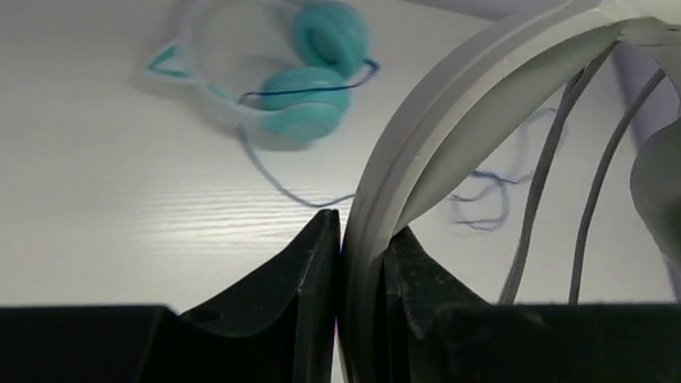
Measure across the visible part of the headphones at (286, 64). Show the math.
True span: about 18.3 cm
Edge pixels: (186, 8), (350, 101)
Span in pixels = sqrt((350 - 186)^2 + (101 - 8)^2) = 189 px
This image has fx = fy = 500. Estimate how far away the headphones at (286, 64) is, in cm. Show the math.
Depth = focal length * true span / span in pixels = 500 * 18.3 / 189 = 48.4 cm
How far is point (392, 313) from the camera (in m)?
0.077
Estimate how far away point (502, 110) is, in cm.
12.7
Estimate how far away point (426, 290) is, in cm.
8.5
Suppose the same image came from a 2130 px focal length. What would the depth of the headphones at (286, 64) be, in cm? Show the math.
Depth = focal length * true span / span in pixels = 2130 * 18.3 / 189 = 206.2 cm
